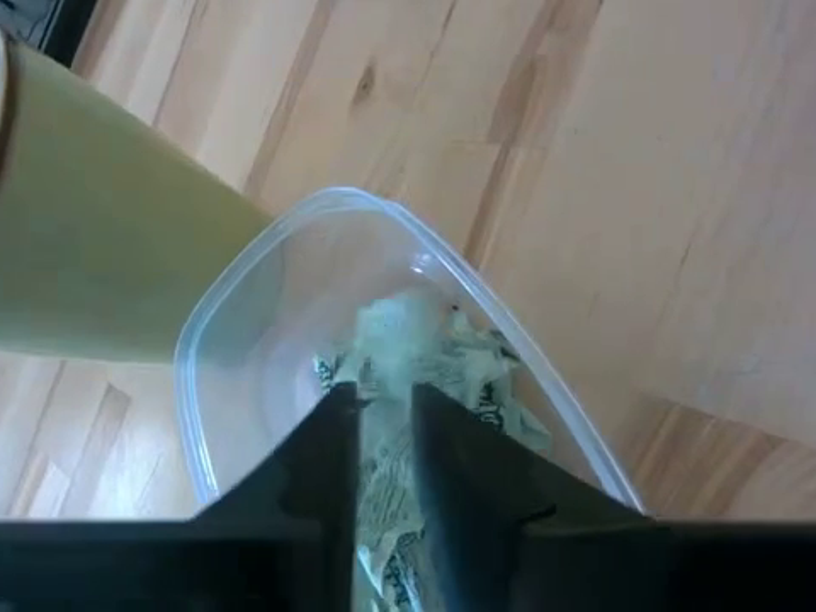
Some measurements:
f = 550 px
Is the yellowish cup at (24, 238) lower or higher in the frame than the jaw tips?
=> higher
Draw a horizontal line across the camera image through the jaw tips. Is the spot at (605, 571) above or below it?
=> below
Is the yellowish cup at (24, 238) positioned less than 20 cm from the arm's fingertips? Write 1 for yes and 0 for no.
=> 1
